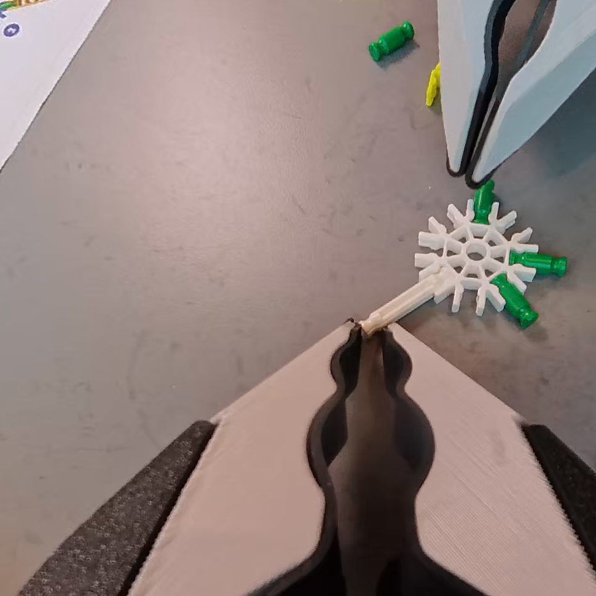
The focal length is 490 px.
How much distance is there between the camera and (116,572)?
0.222 feet

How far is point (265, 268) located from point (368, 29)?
0.348 feet

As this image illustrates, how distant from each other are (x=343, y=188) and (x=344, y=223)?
14 mm

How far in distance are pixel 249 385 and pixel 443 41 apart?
4.41 inches

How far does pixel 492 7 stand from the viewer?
0.134 meters

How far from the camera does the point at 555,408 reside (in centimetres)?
13.1

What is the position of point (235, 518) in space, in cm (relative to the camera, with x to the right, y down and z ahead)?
(-1.0, 3.5, 7.5)

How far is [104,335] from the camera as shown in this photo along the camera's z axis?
0.175 m

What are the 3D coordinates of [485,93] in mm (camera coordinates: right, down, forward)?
(52, -54, 140)

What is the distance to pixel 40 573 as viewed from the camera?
0.231 ft

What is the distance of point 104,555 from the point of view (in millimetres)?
71

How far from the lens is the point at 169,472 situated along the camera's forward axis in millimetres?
86

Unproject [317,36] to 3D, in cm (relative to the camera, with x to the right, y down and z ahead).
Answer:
(1.0, -9.7, 21.3)

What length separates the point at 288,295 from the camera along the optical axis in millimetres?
167

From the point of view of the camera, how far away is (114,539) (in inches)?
2.89
